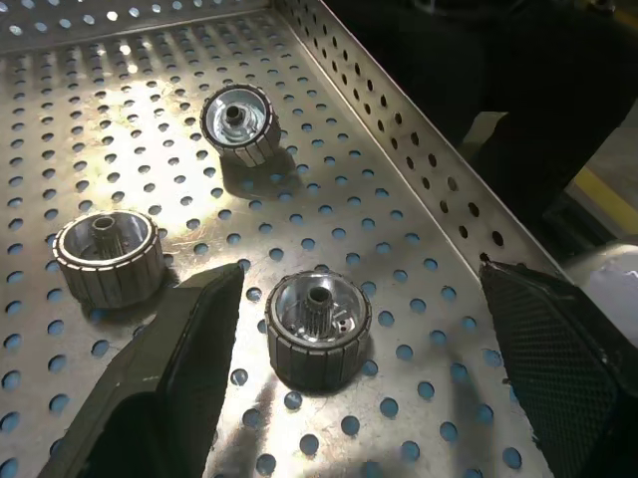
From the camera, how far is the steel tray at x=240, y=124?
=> 8 in
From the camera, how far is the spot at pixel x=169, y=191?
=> 8 in
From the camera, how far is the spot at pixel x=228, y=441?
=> 5 in
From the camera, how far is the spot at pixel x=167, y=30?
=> 12 in
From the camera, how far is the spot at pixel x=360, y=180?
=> 8 in
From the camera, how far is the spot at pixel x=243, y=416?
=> 5 in
